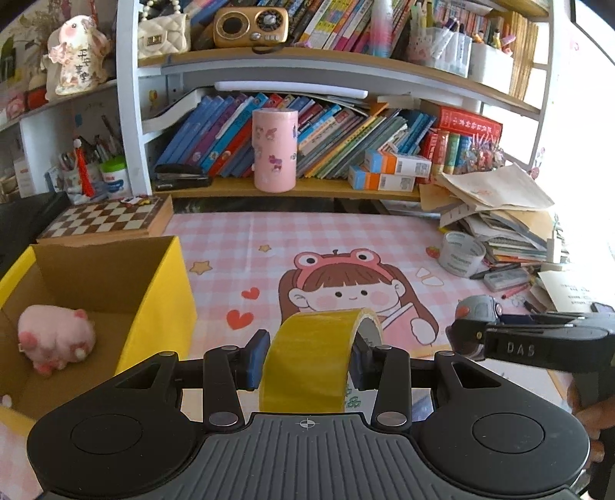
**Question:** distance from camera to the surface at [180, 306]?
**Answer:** Around 27.2 cm.

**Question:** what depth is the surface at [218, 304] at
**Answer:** 35.3 cm from the camera.

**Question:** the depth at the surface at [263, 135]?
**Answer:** Roughly 48.1 cm from the viewpoint.

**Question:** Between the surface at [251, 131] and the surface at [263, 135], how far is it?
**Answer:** That's roughly 8.3 cm.

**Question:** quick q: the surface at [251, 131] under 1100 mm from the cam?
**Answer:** yes

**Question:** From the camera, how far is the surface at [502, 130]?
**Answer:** It's about 57.9 cm away.

